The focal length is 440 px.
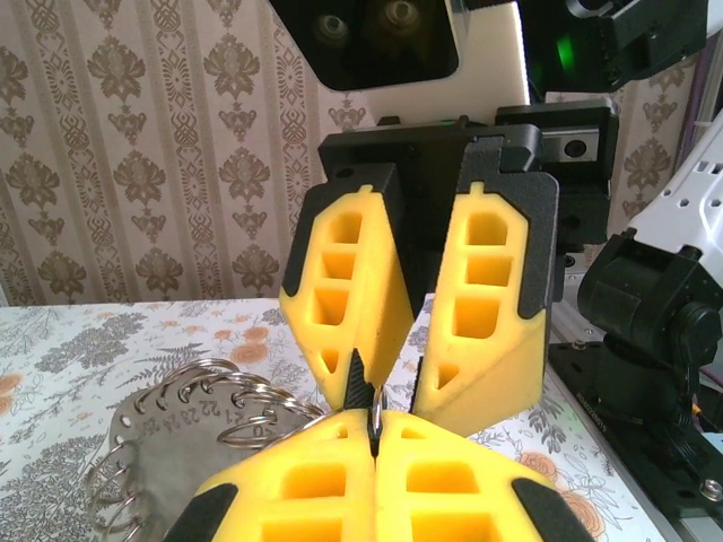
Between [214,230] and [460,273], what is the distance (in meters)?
0.573

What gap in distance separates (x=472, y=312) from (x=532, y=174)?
0.127 ft

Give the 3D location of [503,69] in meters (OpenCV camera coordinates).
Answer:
(0.040, -0.058, 0.126)

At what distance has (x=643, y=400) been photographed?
34.4 cm

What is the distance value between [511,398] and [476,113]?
9.1cm

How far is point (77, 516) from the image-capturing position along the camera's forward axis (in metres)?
0.299

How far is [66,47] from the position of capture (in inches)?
20.70

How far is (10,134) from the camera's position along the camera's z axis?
563 millimetres

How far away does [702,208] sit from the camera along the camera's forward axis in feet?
0.977

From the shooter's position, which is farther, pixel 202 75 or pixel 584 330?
pixel 202 75

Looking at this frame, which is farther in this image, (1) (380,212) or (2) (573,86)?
(2) (573,86)

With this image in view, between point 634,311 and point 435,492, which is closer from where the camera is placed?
point 435,492

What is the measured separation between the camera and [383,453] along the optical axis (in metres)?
0.072

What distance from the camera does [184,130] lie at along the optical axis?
0.569 meters

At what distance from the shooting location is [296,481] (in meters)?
0.073

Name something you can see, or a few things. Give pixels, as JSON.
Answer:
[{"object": "keyring", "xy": [171, 429]}]

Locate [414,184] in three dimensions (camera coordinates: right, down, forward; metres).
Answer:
(0.016, -0.028, 0.144)
